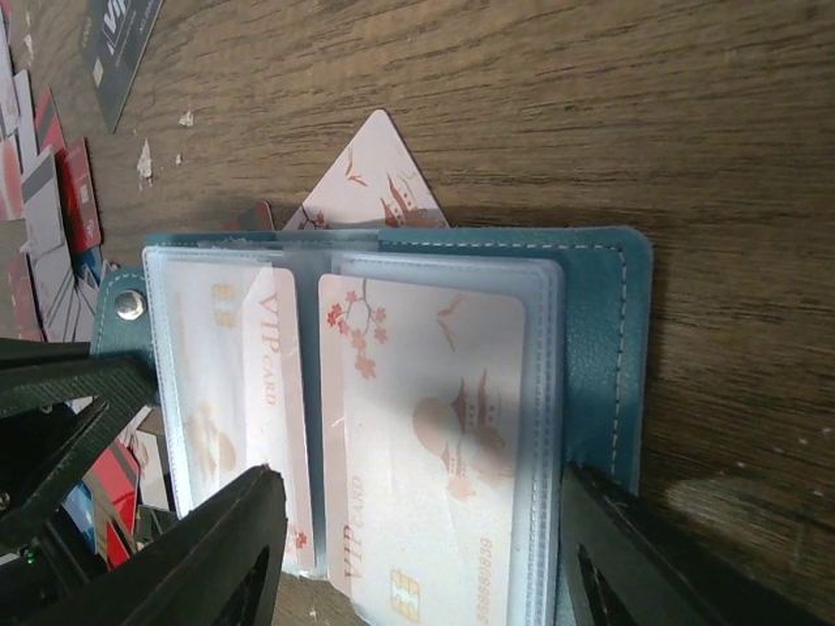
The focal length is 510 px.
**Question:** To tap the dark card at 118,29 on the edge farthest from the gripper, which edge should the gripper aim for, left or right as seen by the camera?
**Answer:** left

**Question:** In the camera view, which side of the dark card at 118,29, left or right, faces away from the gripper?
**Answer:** left

